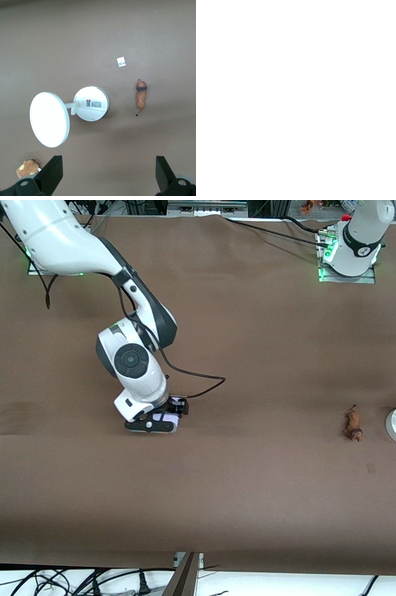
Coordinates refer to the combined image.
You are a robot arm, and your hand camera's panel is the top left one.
gripper-frame in-plane fingertip move to the lion statue at (x=141, y=96): 8 cm right, 4 cm up
TCP to the lion statue at (x=141, y=96) along tool axis: 33 cm
